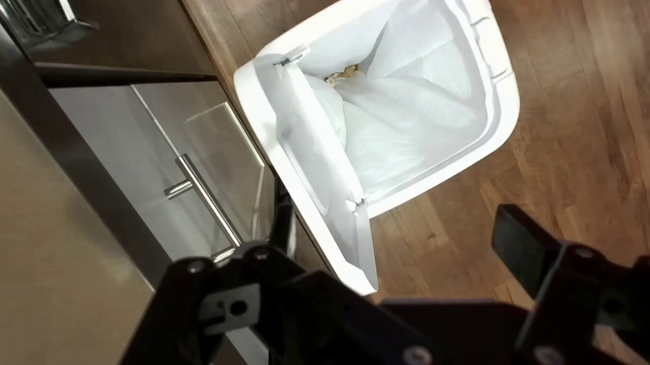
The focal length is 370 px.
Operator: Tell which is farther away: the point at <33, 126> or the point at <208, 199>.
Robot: The point at <208, 199>
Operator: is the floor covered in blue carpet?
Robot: no, the floor is brown and looks like wood.
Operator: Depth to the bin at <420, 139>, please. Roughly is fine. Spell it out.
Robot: Seven hundred twenty-one millimetres
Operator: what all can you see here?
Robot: there's an open white bin with a white liner, a bit of yellowish-brown stuff inside it, a pale cabinet front with a metal bar handle, a brown wood-look floor and black gripper parts.
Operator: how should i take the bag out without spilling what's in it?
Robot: gather the top edges, then lift straight up
